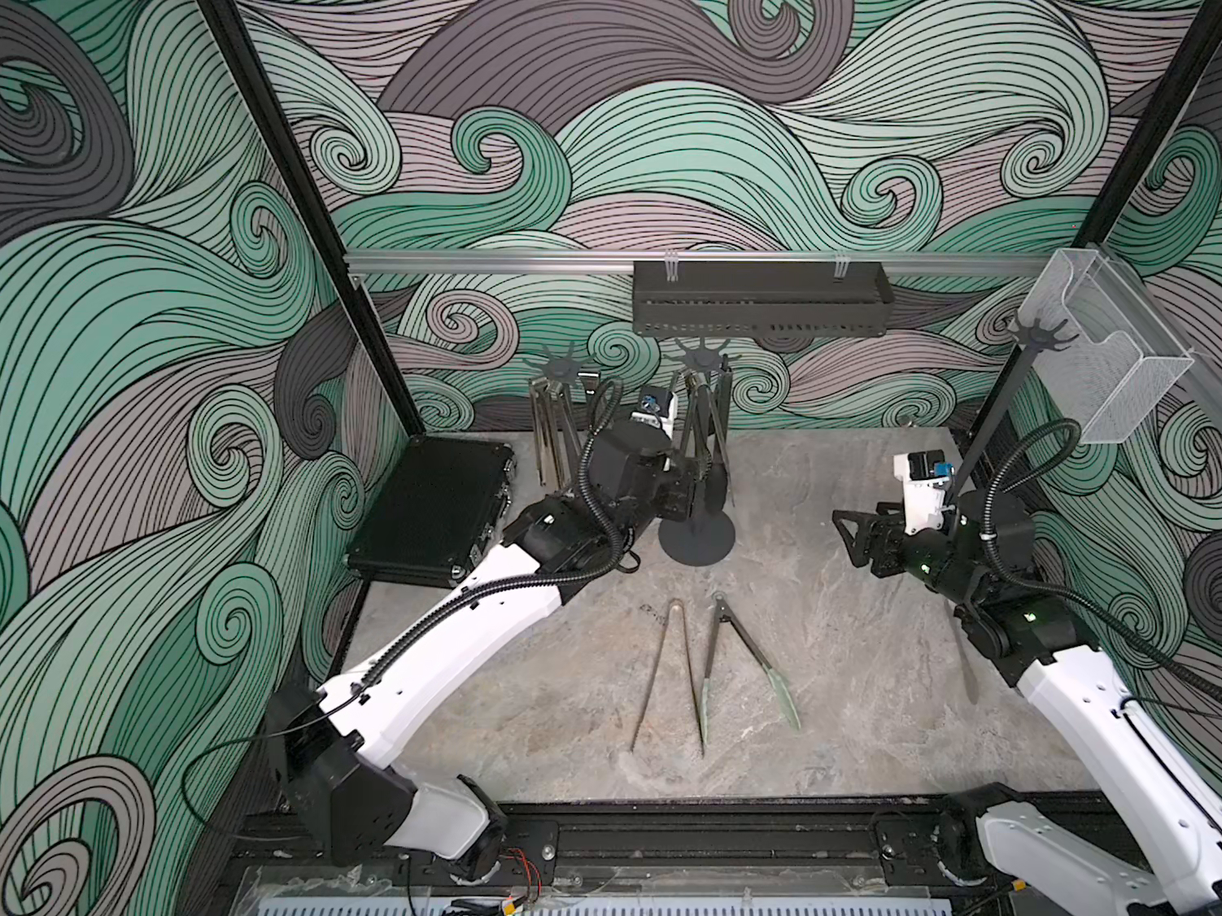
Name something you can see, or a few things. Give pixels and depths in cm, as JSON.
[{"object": "steel tongs", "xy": [547, 391], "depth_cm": 73.3}, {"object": "black tipped tongs", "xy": [717, 477], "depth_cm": 86.5}, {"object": "aluminium rail", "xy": [360, 265], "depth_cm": 96.5}, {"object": "green tipped tongs", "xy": [721, 610], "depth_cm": 96.0}]
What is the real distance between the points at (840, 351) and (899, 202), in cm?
28.8
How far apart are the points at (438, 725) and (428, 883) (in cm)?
19.6
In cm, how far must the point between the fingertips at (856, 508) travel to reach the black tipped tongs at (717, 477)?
20.4
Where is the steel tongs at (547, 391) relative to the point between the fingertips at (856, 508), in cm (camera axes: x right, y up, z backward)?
-39.2, 14.6, 2.7
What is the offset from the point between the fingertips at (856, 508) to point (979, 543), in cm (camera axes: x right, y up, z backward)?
5.4, -2.3, 20.0
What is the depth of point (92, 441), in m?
0.576
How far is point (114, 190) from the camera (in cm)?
59.9
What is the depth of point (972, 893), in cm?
72.8
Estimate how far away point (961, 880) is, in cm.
72.0
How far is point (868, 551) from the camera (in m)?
0.679
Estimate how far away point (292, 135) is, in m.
0.836
